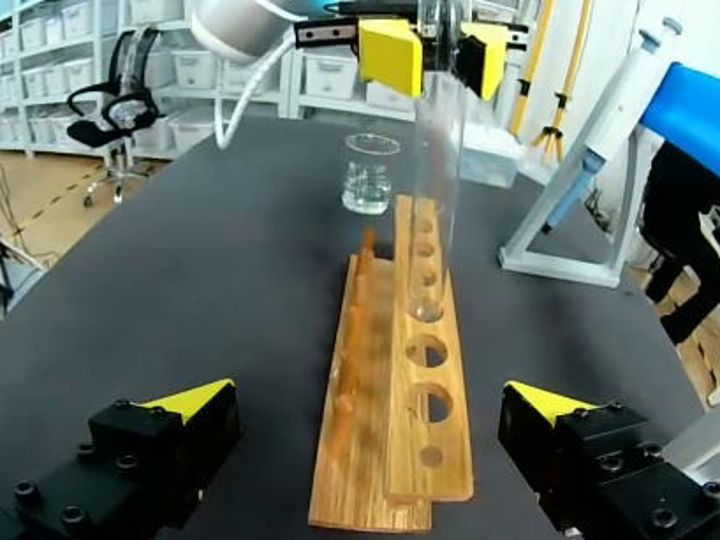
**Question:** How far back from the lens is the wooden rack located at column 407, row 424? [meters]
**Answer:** 0.145 meters

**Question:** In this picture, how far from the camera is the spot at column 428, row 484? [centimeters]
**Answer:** 12.4 centimeters

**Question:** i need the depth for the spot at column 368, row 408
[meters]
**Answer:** 0.226 meters

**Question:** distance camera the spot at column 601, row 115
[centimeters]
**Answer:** 23.5 centimeters

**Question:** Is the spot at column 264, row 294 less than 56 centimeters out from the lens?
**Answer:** Yes

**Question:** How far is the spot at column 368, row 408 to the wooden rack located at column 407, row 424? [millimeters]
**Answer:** 86 millimeters

